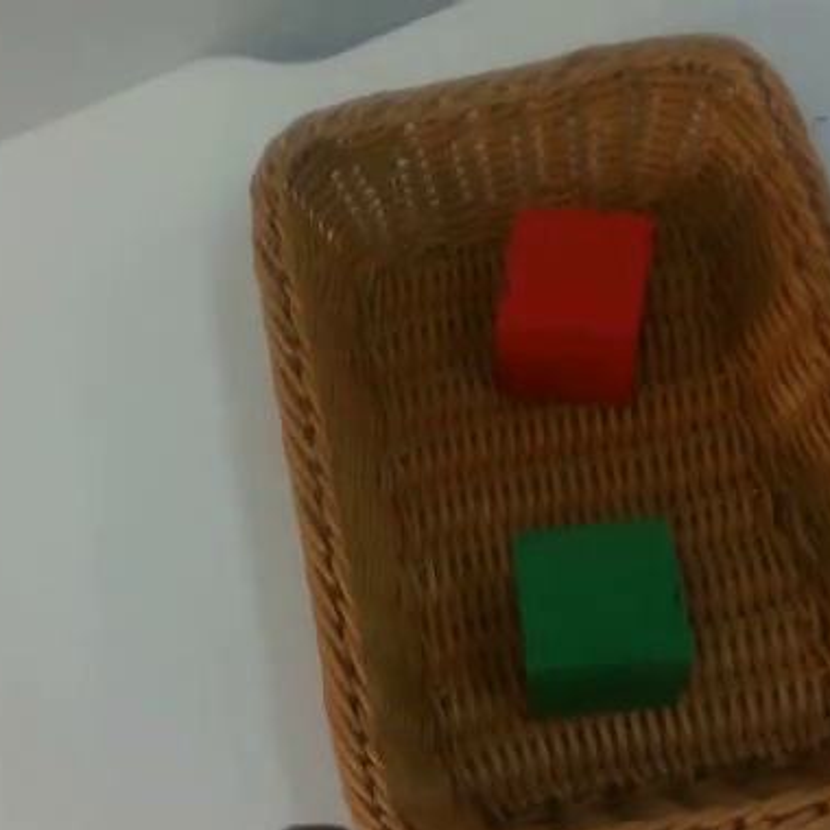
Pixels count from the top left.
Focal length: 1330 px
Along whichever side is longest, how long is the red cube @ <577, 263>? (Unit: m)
0.067 meters
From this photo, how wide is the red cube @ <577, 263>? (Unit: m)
0.047 meters
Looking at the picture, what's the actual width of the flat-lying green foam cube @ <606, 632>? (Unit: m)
0.049 meters
